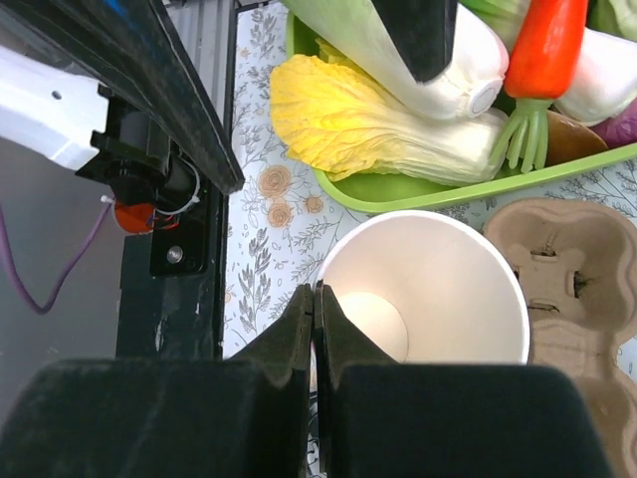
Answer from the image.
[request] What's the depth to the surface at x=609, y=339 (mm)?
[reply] 253
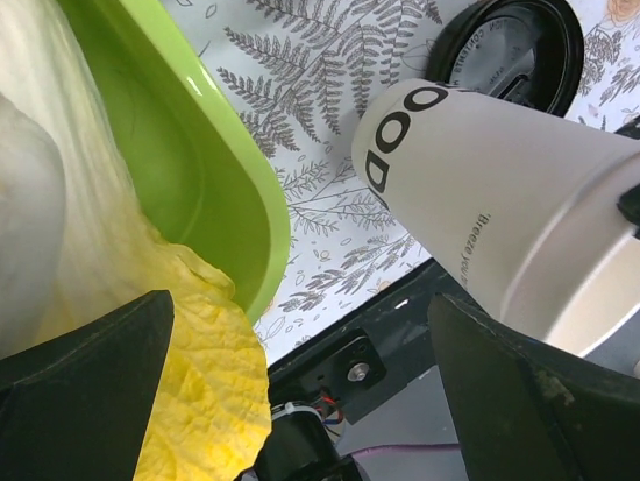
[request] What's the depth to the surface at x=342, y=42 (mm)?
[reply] 233
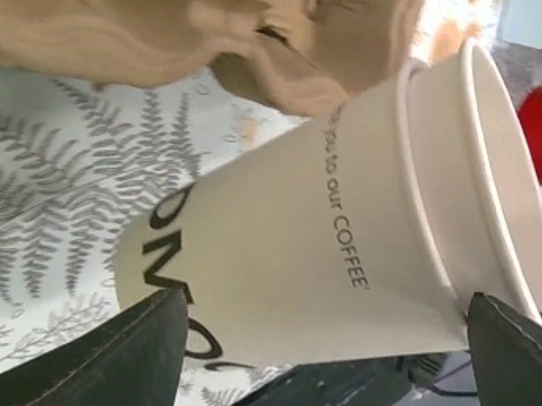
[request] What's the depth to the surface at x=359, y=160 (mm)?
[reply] 149
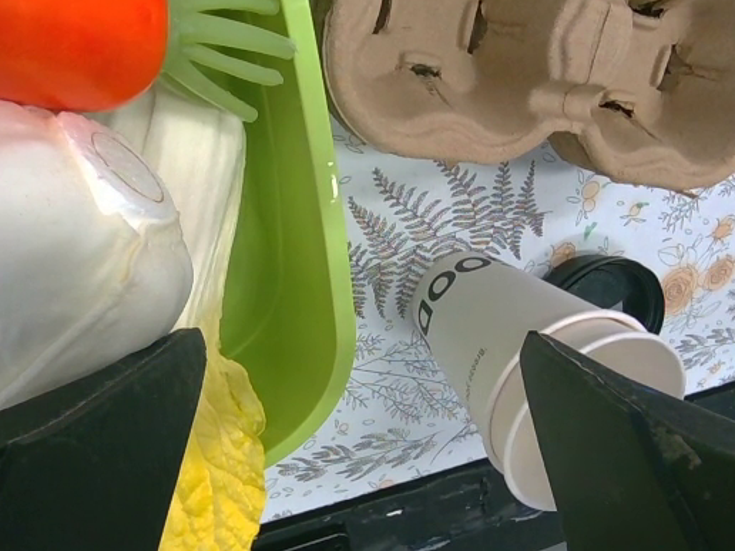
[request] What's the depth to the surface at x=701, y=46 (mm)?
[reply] 267
